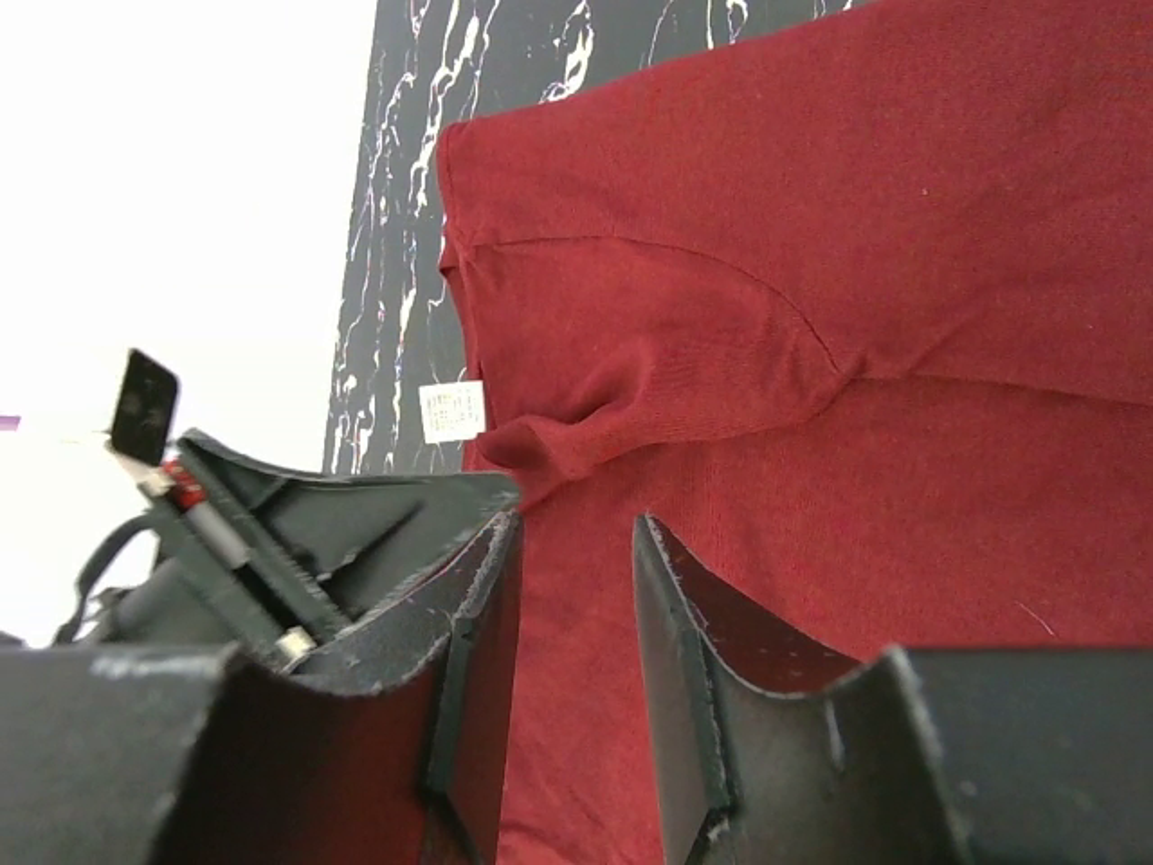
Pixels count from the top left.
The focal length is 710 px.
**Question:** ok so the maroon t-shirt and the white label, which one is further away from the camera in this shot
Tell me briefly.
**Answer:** The white label is further.

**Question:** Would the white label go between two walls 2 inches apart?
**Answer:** yes

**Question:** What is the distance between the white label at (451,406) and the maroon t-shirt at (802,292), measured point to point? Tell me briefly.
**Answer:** The distance is about 8 inches.

